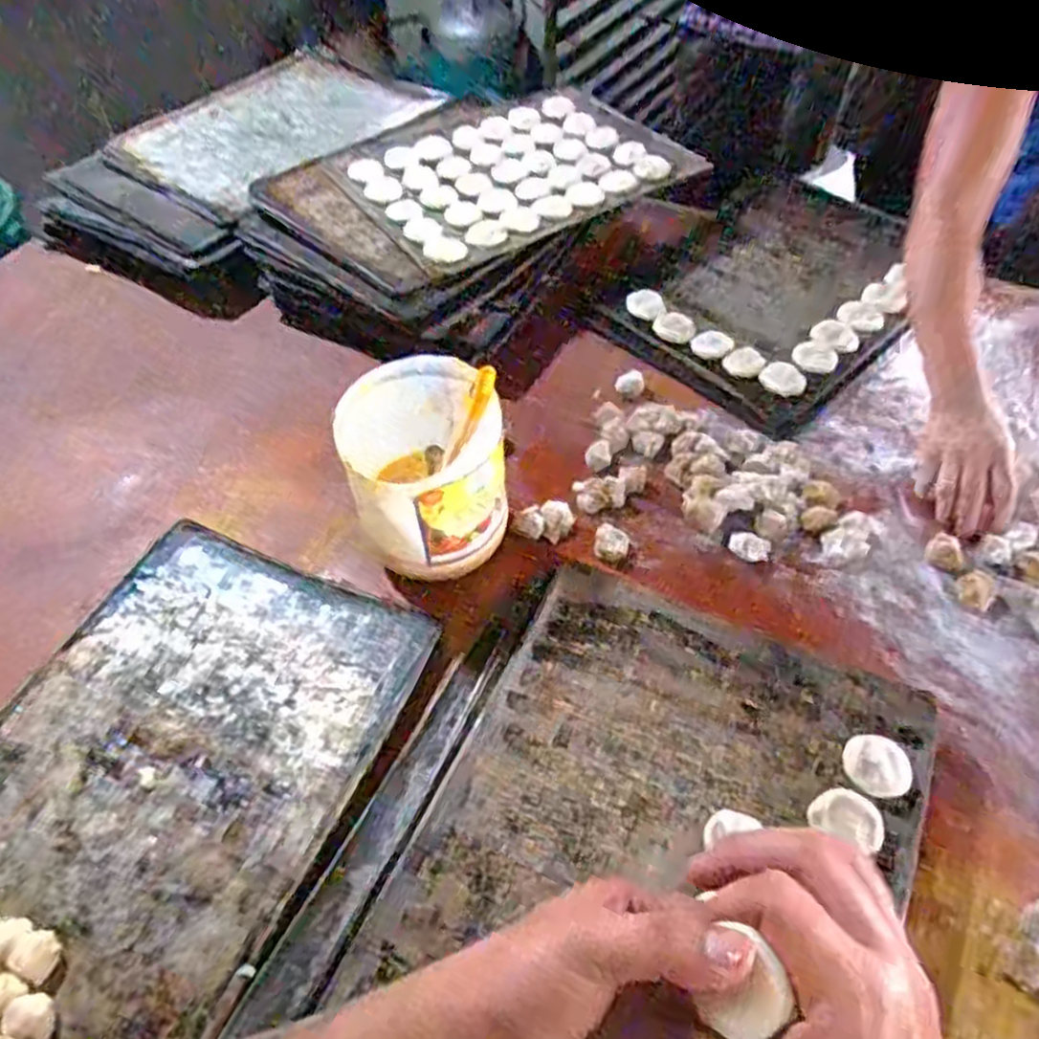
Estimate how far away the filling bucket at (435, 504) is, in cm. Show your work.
Endpoints: (422, 354), (422, 581)
Real size ≈ 21.8 cm
Size in the image = 581 − 354 = 227 px
Focal length ≈ 760 px
Distance from the camera = focal length × real size / size in the image = 760 × 21.8 / 227 = 73.0 cm
